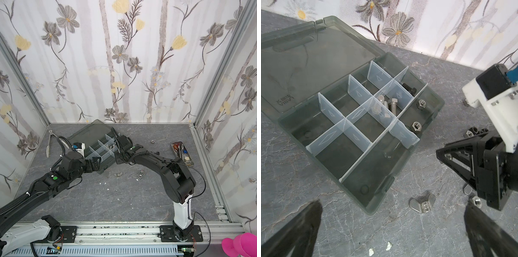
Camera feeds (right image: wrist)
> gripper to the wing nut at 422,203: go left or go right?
Right
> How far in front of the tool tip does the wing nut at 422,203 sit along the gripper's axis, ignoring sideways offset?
Approx. 121 mm
